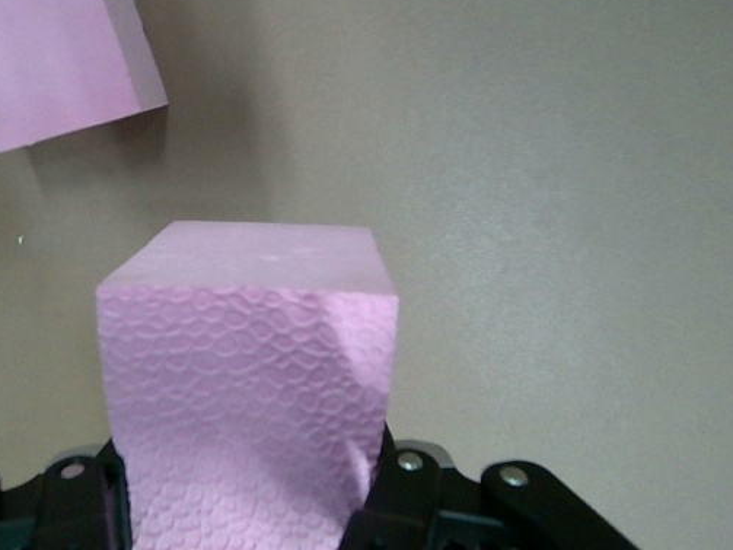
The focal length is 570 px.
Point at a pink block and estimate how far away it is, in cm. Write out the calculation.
Pixel: (247, 334)
Edge pixels: (105, 385), (388, 385)
Apparent size = 388 - 105 = 283 px
Real size ~ 5.7 cm
Depth = focal length * real size / apparent size = 570 * 5.7 / 283 = 11.5 cm
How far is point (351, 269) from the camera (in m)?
0.129
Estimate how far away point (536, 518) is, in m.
0.095
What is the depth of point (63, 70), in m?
0.203
